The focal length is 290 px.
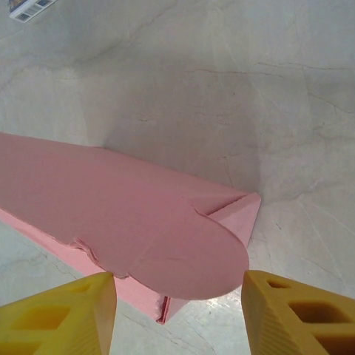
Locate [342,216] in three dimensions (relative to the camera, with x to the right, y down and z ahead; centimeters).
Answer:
(9.9, 2.3, 17.5)

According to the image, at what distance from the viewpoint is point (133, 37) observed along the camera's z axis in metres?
0.251

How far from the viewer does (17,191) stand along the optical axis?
13.7 cm

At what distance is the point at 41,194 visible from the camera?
13.2 cm

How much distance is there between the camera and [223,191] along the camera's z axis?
0.182 metres

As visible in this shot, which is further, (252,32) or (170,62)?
(170,62)

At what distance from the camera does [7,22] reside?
0.348 metres

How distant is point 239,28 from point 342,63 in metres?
0.073

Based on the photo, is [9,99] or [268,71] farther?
[9,99]

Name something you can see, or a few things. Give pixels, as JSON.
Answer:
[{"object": "box", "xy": [74, 192]}, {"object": "barcode label", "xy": [32, 9]}]

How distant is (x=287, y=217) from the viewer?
191 mm

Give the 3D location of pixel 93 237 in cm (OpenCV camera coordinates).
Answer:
(-3.1, 2.3, 10.8)

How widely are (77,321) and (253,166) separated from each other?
162 millimetres

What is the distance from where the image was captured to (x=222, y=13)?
0.685 ft

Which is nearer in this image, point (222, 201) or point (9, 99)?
point (222, 201)

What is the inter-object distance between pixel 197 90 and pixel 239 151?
0.188 ft

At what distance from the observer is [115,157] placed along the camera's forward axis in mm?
221

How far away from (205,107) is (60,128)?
16.9 centimetres
